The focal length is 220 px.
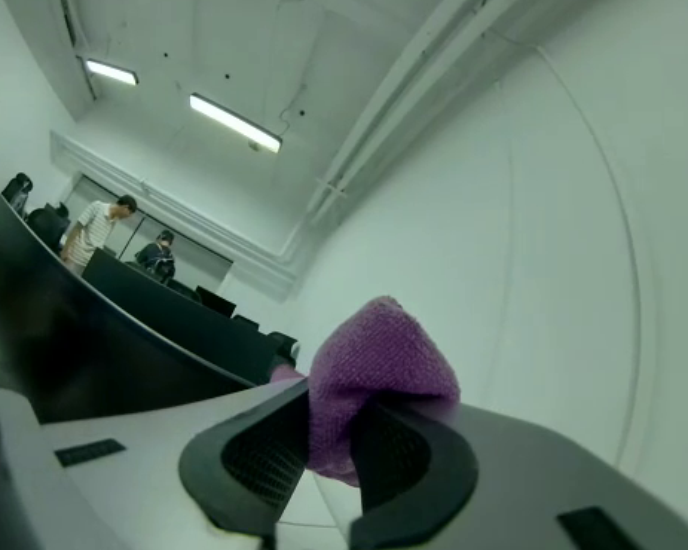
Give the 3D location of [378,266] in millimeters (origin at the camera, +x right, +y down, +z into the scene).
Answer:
(207, -49, 1350)

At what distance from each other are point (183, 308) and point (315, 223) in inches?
118.81

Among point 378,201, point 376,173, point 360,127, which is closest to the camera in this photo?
point 360,127

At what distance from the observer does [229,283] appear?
10.699 ft

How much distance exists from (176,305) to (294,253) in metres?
3.00

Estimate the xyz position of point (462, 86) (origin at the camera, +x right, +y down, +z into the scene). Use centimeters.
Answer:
(95.6, -146.1, 133.9)

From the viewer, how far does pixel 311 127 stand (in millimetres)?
2430

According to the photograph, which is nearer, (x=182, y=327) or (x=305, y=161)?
(x=182, y=327)

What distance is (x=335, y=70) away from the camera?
1.72m

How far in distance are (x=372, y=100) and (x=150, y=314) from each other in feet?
5.80

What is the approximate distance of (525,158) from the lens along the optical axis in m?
0.60

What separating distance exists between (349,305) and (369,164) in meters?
1.91

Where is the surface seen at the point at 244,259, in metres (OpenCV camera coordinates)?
(-1.566, -0.245, 3.321)

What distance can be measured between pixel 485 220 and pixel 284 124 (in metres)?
2.79

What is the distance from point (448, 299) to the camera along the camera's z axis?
70.4cm

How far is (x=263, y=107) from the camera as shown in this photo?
2.31m

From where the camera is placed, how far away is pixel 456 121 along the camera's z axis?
47.61 inches

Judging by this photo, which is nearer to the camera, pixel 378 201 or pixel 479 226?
pixel 479 226

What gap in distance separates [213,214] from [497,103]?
354.6 cm

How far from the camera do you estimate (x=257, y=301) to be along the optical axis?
340.3 centimetres

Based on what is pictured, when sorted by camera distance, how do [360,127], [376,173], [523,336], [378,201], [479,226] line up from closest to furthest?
1. [523,336]
2. [479,226]
3. [360,127]
4. [378,201]
5. [376,173]

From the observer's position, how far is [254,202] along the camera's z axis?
330.1cm
